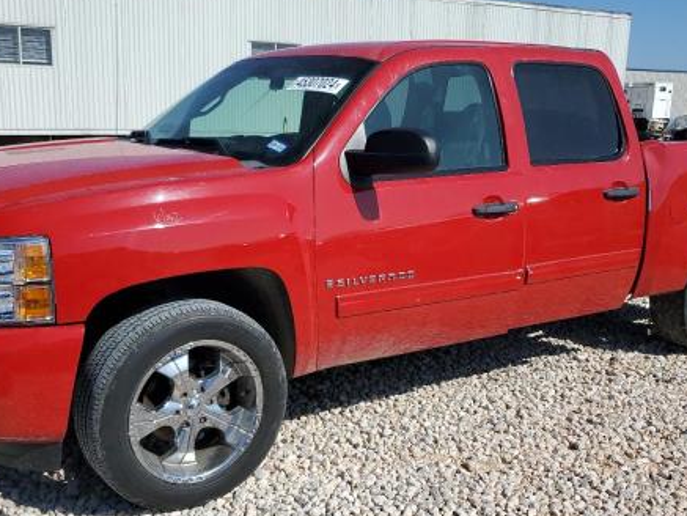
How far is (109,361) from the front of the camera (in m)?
2.81

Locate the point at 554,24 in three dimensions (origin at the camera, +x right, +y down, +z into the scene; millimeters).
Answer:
(5547, -6134, 21076)

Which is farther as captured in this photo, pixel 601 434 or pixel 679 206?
pixel 679 206

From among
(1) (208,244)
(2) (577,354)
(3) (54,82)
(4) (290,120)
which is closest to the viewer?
(1) (208,244)

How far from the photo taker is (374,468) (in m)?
3.53

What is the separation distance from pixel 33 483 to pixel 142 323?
1.03 metres

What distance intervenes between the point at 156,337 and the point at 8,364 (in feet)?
1.69

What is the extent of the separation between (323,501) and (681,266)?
2.89m

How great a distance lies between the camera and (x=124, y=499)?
3065 millimetres

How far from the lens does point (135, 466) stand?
291cm

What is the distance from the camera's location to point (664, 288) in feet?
15.9

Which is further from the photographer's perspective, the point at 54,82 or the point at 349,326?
the point at 54,82

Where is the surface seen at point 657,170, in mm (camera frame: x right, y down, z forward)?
(1837, -507, 4632)

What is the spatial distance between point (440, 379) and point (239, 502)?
5.87ft

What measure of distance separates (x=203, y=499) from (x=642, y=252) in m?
2.92

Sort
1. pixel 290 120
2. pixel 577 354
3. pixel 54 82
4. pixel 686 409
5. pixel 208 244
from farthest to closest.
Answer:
pixel 54 82 > pixel 577 354 > pixel 686 409 > pixel 290 120 > pixel 208 244

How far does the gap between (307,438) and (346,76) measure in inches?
68.9

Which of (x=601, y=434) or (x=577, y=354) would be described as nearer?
(x=601, y=434)

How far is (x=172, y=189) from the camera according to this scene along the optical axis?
2.94 metres

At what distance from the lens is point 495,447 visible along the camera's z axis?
3788mm

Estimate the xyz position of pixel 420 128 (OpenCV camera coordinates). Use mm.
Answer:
(371, -624, 3823)

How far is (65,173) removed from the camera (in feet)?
9.91

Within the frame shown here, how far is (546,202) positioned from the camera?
4.03m
